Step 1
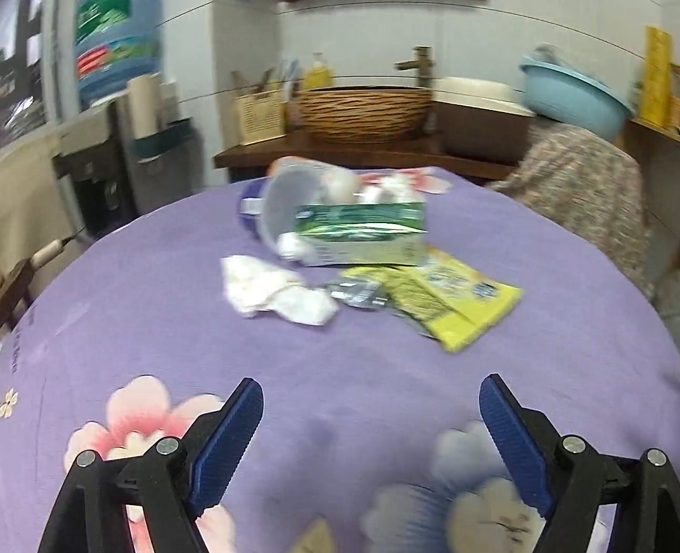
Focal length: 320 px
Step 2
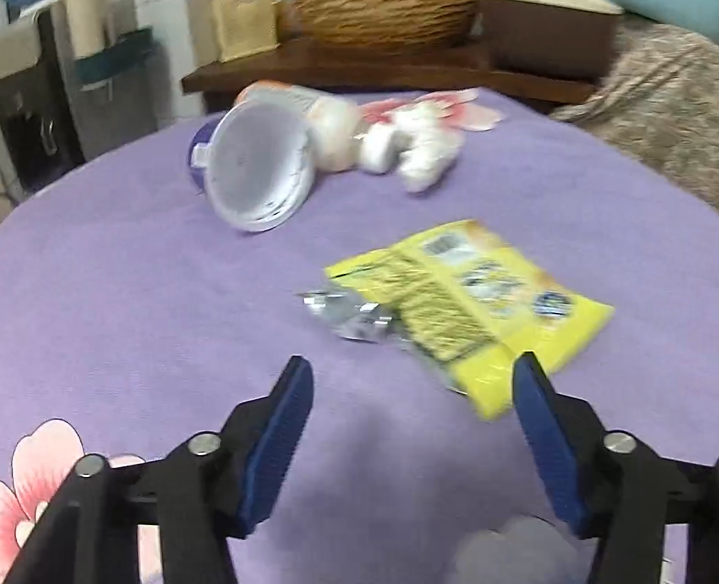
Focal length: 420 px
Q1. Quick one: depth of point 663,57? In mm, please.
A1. 449 millimetres.

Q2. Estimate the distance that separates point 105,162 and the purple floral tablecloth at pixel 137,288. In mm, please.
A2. 248 millimetres.

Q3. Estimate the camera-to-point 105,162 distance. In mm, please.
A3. 400 millimetres.

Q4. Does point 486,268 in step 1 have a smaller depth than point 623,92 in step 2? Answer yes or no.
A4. Yes.

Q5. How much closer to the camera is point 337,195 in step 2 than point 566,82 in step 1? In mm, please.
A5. 219 millimetres.

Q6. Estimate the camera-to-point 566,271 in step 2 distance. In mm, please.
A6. 232 millimetres.

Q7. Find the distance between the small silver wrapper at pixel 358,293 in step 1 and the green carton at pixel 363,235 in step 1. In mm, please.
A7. 50 millimetres.

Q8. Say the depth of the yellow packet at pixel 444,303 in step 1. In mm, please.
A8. 252 millimetres.

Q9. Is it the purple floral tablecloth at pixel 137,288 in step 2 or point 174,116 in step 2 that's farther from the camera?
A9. Point 174,116 in step 2.

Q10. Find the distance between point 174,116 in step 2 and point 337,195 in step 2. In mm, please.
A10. 795 millimetres.

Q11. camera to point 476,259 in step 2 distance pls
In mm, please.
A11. 243 millimetres.

